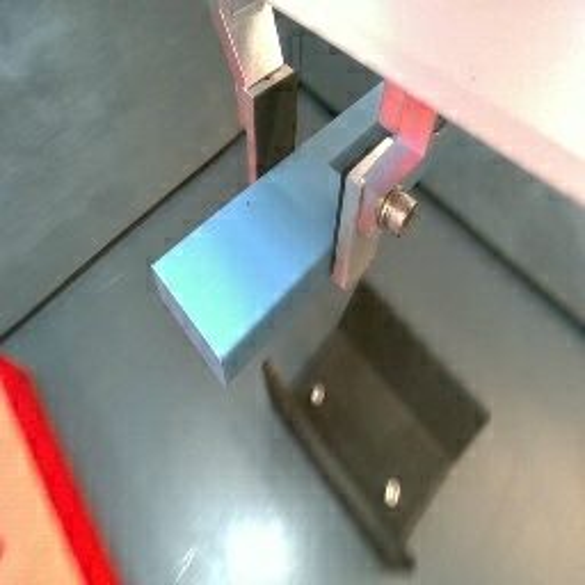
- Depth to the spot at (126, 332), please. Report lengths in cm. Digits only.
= 33.1
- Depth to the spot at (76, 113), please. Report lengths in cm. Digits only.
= 33.4
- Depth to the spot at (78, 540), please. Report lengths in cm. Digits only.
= 23.8
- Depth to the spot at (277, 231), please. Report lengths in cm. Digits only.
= 13.8
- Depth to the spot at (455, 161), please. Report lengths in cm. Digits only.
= 34.2
